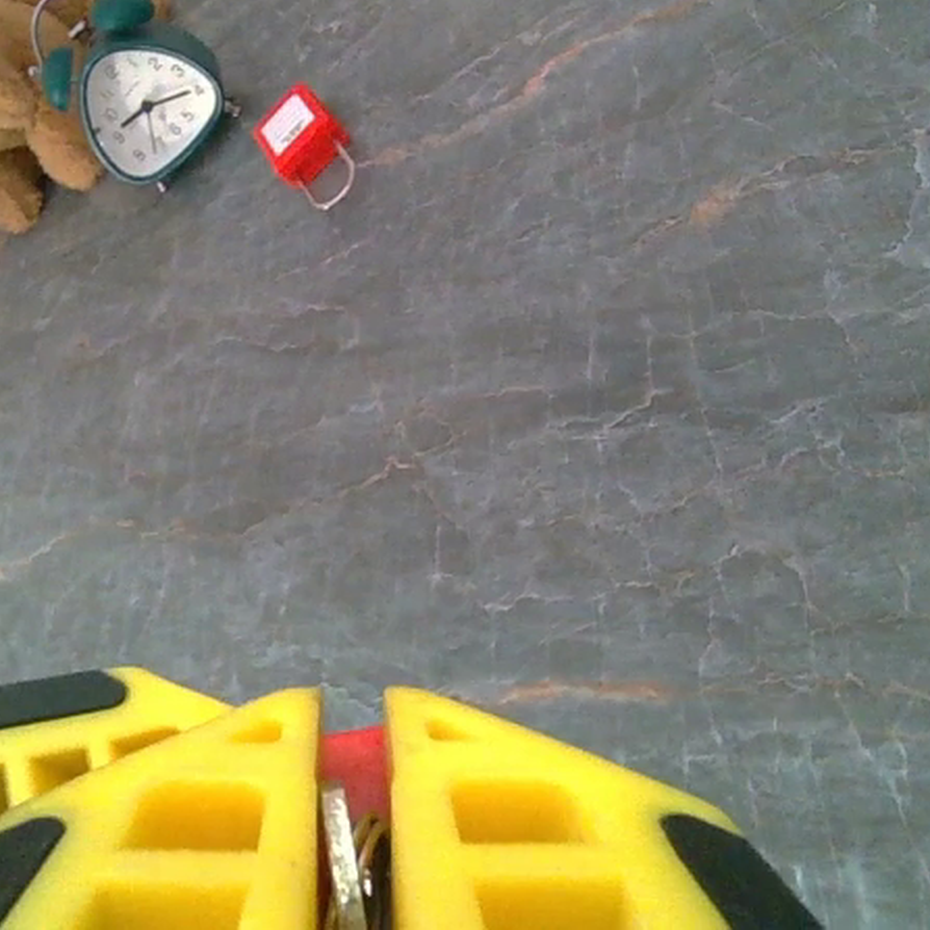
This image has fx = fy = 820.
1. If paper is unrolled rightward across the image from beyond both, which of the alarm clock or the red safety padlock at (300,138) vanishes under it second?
The red safety padlock
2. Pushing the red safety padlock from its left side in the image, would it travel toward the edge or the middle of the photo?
The middle
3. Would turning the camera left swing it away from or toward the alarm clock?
Toward
